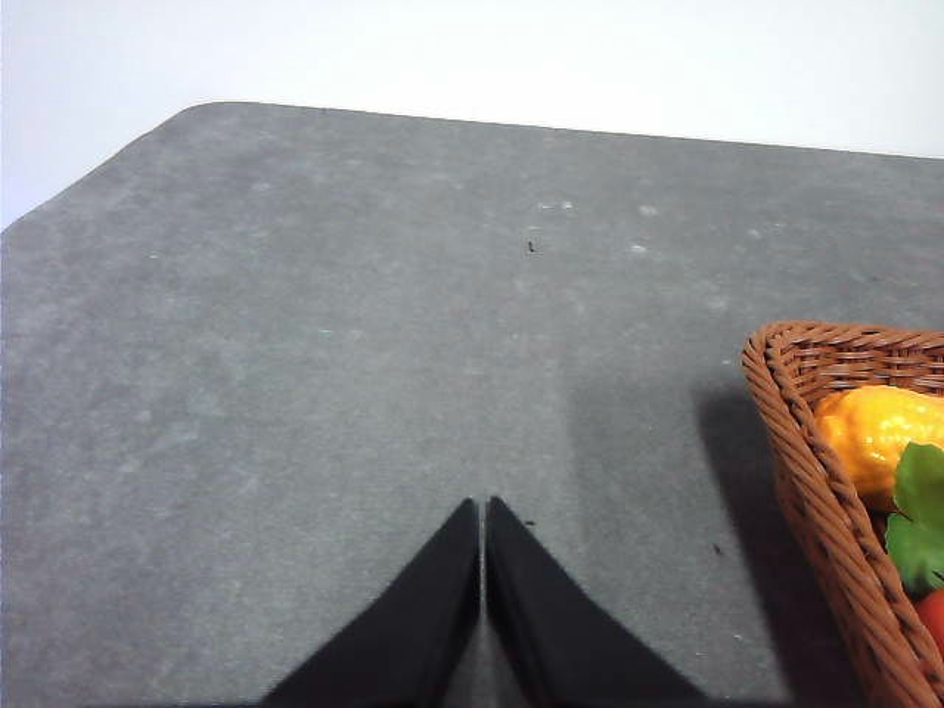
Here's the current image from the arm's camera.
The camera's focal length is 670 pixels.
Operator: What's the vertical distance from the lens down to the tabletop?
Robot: Around 21.4 centimetres.
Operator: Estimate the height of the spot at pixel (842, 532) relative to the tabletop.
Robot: Around 6.6 centimetres.
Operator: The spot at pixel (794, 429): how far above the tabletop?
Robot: Around 6.6 centimetres.
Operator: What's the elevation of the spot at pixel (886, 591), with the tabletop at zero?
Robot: Around 6.7 centimetres.
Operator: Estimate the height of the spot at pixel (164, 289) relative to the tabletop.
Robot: Around 0.0 centimetres.
